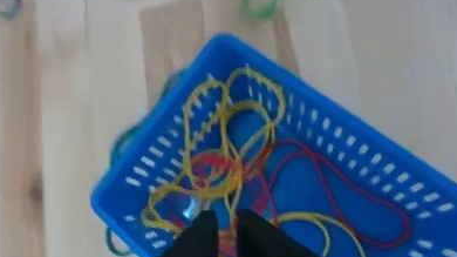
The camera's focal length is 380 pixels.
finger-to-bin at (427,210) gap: 0.124 meters.
